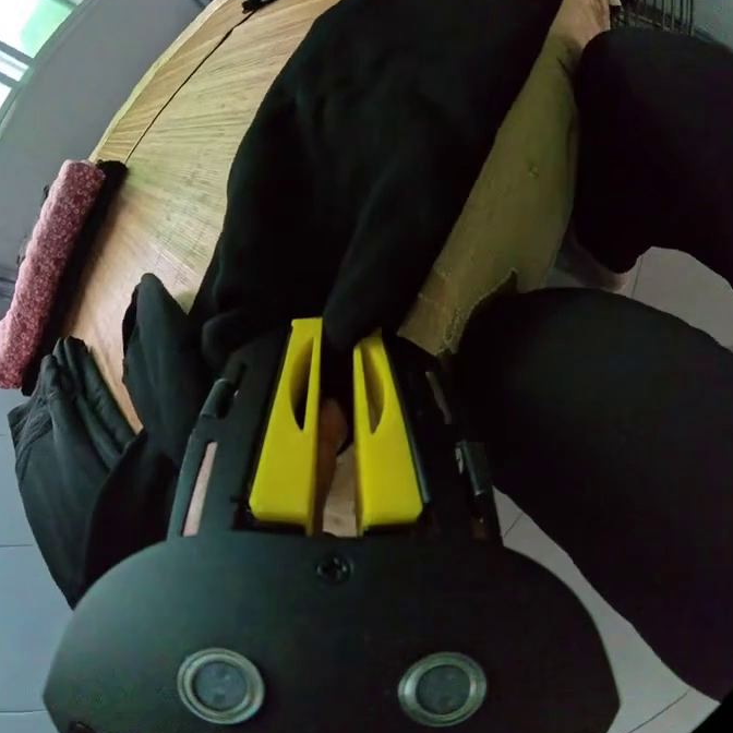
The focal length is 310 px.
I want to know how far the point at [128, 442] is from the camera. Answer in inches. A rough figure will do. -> approximately 11 inches
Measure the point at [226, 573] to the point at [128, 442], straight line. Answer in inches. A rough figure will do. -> approximately 13 inches
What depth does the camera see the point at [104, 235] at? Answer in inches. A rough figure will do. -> approximately 18 inches
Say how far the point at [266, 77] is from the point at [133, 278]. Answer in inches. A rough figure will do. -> approximately 15 inches
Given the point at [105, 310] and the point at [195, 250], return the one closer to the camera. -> the point at [195, 250]
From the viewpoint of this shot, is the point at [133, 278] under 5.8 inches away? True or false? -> false
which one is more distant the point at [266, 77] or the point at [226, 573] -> the point at [266, 77]
